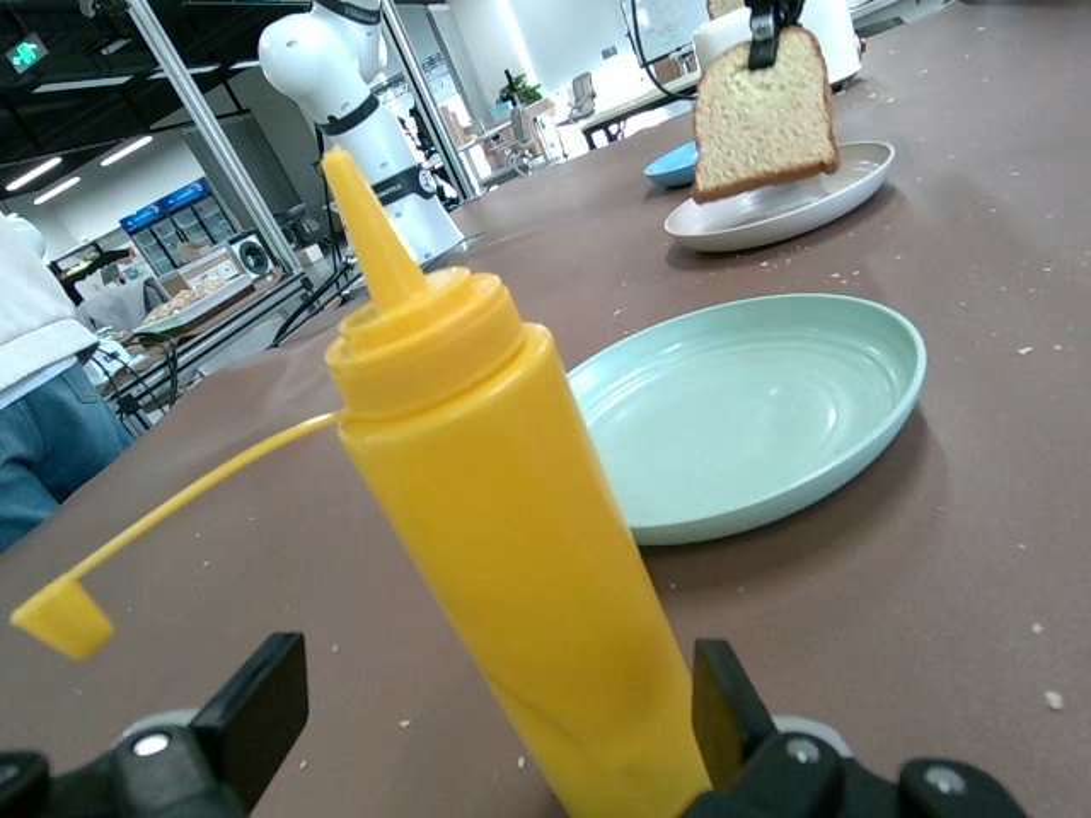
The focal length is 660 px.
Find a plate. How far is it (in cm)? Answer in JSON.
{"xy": [771, 213], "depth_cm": 55.0}
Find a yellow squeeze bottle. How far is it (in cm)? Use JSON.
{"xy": [464, 433], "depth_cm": 10.6}
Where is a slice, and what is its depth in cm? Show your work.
Location: (762, 123)
Opposite edges: (693, 127), (831, 94)
Size in pixels = √((831 − 693)² + (127 − 94)²) = 142 px
Actual size ≈ 10.8 cm
Depth = focal length × actual size / size in pixels = 660 × 10.8 / 142 = 50.2 cm
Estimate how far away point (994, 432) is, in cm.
25.1
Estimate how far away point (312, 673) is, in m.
0.294
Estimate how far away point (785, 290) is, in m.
0.445
